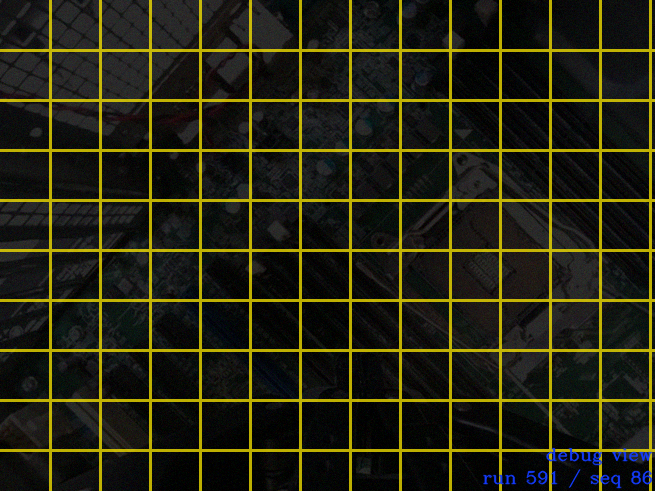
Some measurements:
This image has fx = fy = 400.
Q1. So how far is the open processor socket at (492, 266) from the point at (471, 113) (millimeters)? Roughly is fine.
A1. 75 mm

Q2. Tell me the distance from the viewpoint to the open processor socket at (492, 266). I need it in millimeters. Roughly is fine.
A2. 198 mm

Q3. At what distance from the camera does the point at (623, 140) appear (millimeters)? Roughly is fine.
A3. 188 mm

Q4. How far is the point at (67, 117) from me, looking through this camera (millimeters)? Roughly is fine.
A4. 144 mm

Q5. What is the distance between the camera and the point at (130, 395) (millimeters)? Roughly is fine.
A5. 209 mm

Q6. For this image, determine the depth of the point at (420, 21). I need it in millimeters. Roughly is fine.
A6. 194 mm

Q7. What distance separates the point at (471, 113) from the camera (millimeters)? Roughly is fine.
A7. 190 mm

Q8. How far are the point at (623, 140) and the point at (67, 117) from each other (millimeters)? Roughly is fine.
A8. 238 mm

